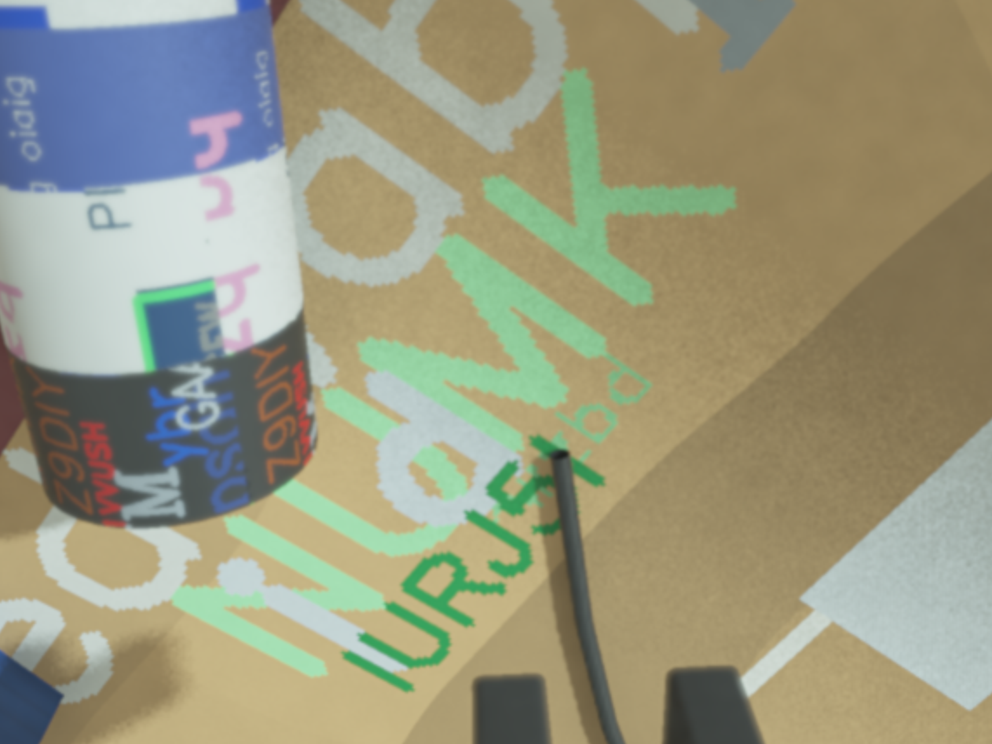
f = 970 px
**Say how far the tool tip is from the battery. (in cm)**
6.6cm

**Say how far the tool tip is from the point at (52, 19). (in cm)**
7.9cm

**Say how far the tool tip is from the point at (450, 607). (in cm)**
6.9cm

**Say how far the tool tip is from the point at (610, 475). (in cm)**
6.0cm

